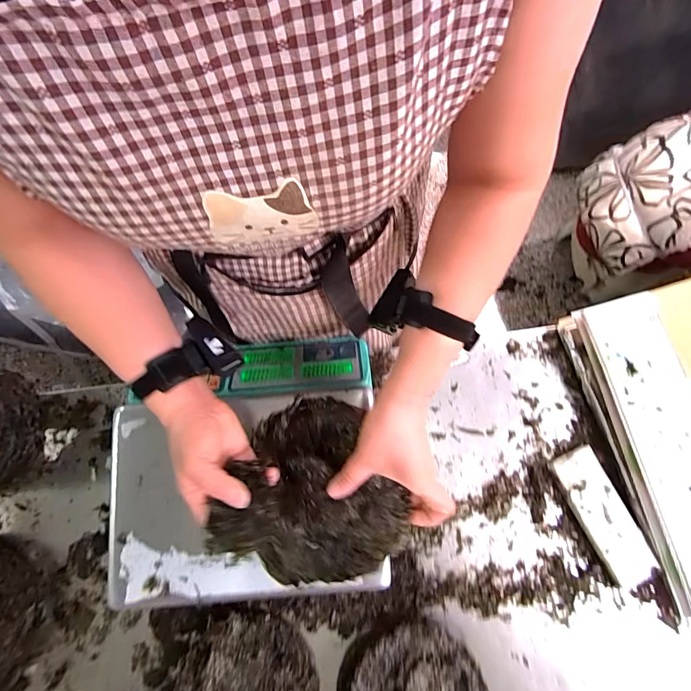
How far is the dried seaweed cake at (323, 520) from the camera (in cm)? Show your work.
Edge pixels: (330, 396), (330, 583)
True size ≈ 19.7 cm
Size in the image = 583 − 396 = 187 px
Focal length ≈ 400 px
Depth = focal length × true size ÷ size in the image = 400 × 19.7 ÷ 187 = 42.1 cm
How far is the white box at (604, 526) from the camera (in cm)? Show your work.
Edge pixels: (564, 453), (642, 583)
True size ≈ 23.8 cm
Size in the image = √((642 − 564)² + (583 − 453)²) = 152 px
Depth = focal length × true size ÷ size in the image = 400 × 23.8 ÷ 152 = 62.6 cm
